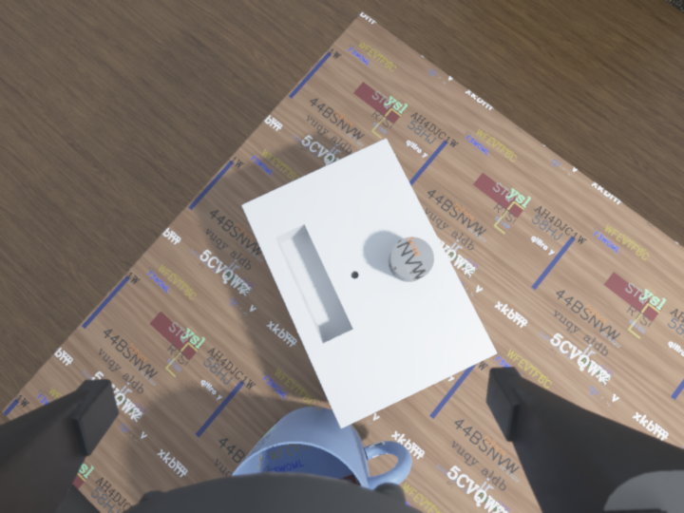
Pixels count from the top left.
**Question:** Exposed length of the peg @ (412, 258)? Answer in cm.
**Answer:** 2.4

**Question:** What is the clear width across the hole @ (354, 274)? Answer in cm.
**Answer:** 0.6

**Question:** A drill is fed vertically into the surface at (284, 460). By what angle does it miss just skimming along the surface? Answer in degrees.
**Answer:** 90

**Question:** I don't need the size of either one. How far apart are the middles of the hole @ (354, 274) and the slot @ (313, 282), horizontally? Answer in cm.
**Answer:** 3.2

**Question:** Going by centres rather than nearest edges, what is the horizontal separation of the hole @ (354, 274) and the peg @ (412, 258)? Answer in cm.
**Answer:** 4.1

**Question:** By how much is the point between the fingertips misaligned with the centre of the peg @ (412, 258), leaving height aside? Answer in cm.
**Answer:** 8.1

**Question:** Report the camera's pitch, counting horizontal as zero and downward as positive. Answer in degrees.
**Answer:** 82

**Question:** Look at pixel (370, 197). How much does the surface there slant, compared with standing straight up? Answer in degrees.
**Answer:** 90

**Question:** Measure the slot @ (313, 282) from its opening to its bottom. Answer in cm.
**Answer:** 2.4

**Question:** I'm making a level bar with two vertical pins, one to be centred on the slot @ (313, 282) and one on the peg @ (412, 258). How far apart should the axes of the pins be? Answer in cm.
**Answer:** 7.3

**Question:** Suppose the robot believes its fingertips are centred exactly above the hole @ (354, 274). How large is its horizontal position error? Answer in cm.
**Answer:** 5.3

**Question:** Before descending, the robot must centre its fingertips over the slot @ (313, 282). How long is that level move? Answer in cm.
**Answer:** 4.8

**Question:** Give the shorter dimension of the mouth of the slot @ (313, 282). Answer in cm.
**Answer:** 2.5

